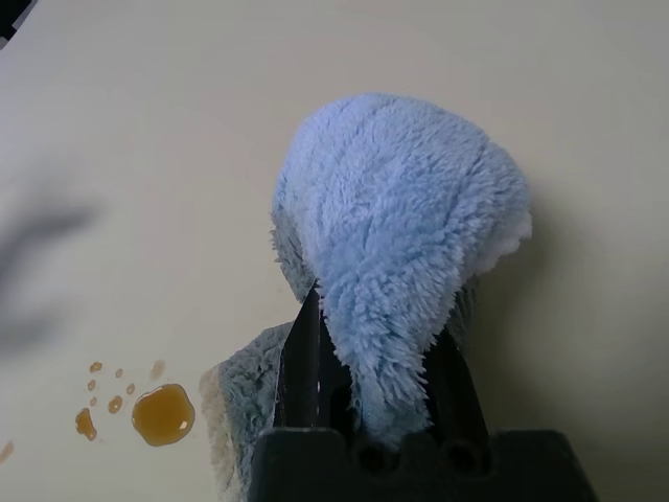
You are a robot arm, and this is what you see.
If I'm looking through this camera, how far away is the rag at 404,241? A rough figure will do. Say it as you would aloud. eight centimetres
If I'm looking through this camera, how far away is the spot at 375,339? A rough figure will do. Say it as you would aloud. eight centimetres
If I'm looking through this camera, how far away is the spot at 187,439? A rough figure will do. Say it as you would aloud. sixteen centimetres
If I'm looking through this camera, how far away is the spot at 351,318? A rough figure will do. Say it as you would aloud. eight centimetres
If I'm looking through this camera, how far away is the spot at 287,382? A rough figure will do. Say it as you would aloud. eight centimetres
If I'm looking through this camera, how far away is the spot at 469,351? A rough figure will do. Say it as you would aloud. thirteen centimetres
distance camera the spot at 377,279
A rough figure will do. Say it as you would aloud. eight centimetres
